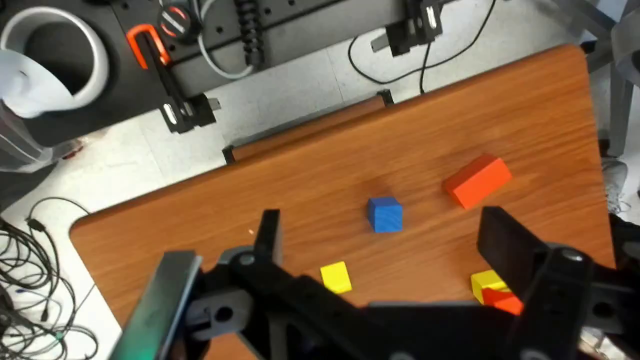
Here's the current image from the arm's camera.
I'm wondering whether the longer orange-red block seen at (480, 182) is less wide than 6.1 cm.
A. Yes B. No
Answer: A
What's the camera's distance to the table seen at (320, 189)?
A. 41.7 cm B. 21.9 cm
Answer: A
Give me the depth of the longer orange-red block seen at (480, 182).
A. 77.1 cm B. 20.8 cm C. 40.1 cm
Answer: C
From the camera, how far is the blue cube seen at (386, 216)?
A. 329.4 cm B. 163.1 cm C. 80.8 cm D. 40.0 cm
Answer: D
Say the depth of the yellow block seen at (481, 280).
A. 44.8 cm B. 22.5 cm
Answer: A
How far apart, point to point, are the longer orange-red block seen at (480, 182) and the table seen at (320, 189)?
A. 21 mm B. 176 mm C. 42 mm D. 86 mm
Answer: B
